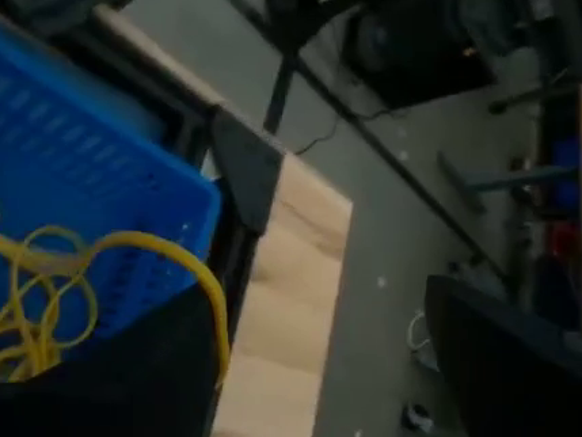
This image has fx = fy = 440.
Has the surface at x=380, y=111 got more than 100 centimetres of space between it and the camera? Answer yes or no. Yes.
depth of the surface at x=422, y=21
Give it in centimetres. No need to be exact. Approx. 174 centimetres.
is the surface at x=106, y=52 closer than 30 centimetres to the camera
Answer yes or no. Yes.
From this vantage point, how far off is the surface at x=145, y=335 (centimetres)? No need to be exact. Approx. 7 centimetres.
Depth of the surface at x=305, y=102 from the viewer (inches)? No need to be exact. Approx. 68 inches.
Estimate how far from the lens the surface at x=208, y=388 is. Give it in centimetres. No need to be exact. Approx. 9 centimetres.
